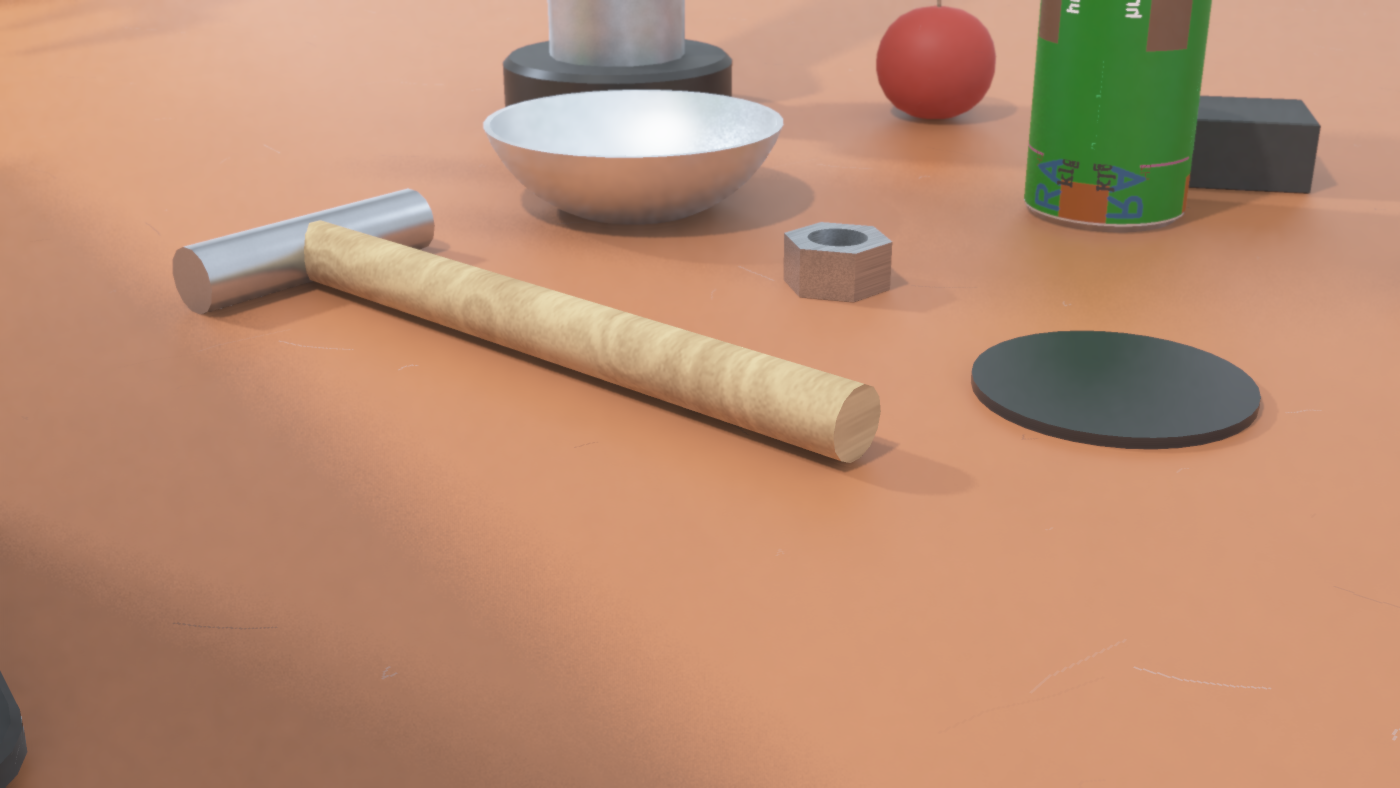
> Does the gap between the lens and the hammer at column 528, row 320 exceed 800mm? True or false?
false
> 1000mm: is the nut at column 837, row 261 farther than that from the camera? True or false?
false
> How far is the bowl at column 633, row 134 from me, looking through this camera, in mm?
773mm
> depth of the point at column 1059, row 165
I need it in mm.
684mm
